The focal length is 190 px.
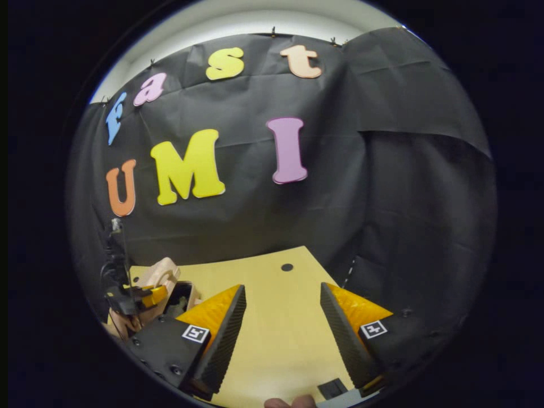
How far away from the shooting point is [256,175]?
72.4cm

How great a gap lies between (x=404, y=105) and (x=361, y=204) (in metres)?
0.66

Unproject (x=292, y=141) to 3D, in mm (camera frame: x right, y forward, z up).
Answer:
(81, 700, 295)

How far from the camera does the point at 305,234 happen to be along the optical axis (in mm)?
863

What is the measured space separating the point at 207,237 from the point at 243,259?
0.21m

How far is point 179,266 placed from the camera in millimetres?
802

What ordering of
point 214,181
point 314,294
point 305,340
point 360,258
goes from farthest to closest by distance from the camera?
1. point 360,258
2. point 214,181
3. point 314,294
4. point 305,340

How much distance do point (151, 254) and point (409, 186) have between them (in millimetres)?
1377

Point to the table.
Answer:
[280,351]

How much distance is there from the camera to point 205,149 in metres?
0.67

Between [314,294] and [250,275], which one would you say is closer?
[314,294]

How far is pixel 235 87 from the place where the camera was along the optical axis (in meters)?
0.62

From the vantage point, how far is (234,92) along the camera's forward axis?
62.6 centimetres

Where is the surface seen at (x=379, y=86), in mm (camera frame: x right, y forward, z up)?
(536, 598, 691)

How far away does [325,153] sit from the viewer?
772 millimetres

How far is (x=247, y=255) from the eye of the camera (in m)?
0.86

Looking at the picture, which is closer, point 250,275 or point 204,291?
point 204,291

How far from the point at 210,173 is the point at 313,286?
656mm
